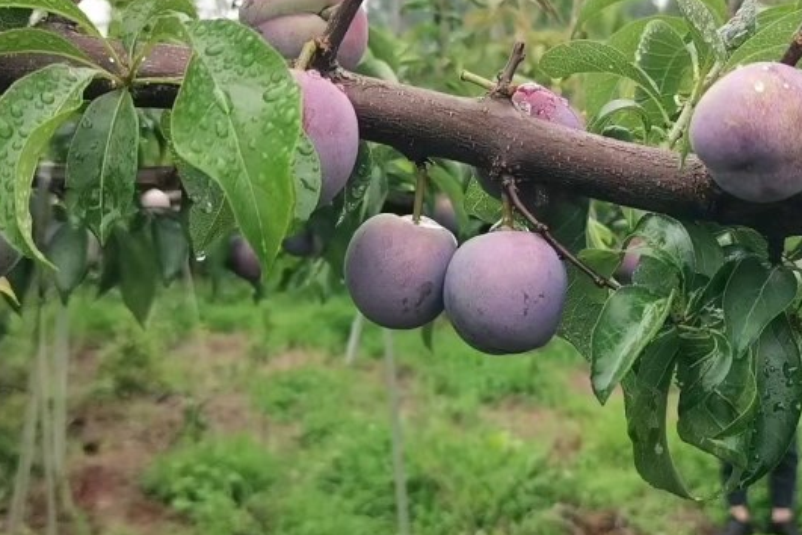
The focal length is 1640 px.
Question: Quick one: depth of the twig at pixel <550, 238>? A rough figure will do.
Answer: 0.61 m

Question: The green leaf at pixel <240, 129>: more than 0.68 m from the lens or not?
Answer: nope

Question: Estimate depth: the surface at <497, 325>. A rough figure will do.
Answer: 0.62 m

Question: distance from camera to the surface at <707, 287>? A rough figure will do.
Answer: 0.61 m

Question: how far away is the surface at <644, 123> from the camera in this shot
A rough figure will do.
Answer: 0.70 m

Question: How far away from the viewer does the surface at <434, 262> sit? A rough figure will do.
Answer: 0.65 m

